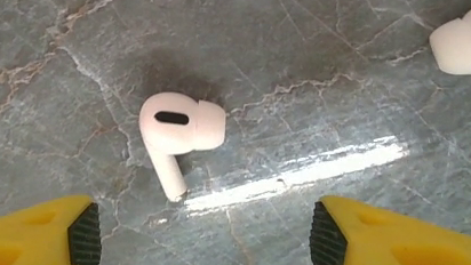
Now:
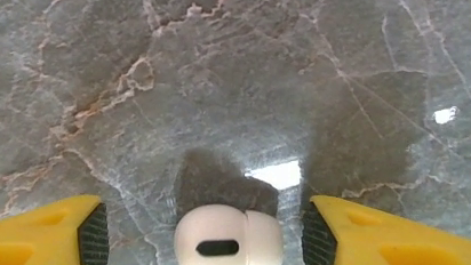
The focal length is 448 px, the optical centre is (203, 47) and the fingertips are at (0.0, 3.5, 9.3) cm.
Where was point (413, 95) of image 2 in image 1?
[327, 4]
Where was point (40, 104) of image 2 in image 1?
[39, 7]
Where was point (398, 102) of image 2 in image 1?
[316, 10]
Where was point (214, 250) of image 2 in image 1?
[168, 118]
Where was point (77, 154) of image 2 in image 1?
[66, 51]
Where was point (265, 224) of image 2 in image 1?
[212, 108]
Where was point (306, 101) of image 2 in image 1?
[245, 7]
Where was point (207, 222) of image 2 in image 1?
[165, 100]
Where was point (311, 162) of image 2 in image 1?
[250, 61]
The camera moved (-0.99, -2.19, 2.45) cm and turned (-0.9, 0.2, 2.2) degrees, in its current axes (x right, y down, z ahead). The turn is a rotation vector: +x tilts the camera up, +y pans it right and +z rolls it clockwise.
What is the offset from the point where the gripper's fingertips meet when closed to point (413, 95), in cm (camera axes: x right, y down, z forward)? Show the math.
Same point in image 1: (327, 4)
Lens distortion: small
Without the rotation = (327, 4) rotated by (0.9, -0.2, -2.2) degrees = (324, -8)
Disparity in y = -8 − 95 = -103 px
Pixels from centre = -8 − 47 = -55 px
Depth = (focal length × move down − pixels from centre × move ahead) ÷ disparity = (448 × (-2.19) − (-55) × 2.45) ÷ (-103) = (-981.12 − (-134.75)) ÷ (-103) = -846.37 ÷ (-103) = 8.2 cm
Right of the camera = (x − centre x) × depth ÷ focal length = (413 − 203) × 8.2 ÷ 448 = 3.8 cm
Down from the camera = (y − centre y) × depth ÷ focal length = (95 − 47) × 8.2 ÷ 448 = 0.9 cm
Offset = (right, down, depth) − fingertips = (3.8, 0.9, 8.2) − (0.0, 3.5, 9.3) = (3.8, -2.6, -1.1) cm
Would the fingertips close on that exact spot? no
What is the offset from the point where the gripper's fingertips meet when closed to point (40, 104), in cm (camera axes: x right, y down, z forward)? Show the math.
Same point in image 1: (39, 7)
Lens distortion: small
Without the rotation = (39, 7) rotated by (0.9, -0.2, -2.2) degrees = (35, 6)
Disparity in y = 6 − 104 = -98 px
Pixels from centre = 6 − 47 = -41 px
Depth = (focal length × move down − pixels from centre × move ahead) ÷ disparity = (448 × (-2.19) − (-41) × 2.45) ÷ (-98) = (-981.12 − (-100.45)) ÷ (-98) = -880.67 ÷ (-98) = 9.0 cm
Right of the camera = (x − centre x) × depth ÷ focal length = (40 − 203) × 9.0 ÷ 448 = -3.3 cm
Down from the camera = (y − centre y) × depth ÷ focal length = (104 − 47) × 9.0 ÷ 448 = 1.1 cm
Offset = (right, down, depth) − fingertips = (-3.3, 1.1, 9.0) − (0.0, 3.5, 9.3) = (-3.3, -2.4, -0.3) cm
Would the fingertips close on that exact spot? no
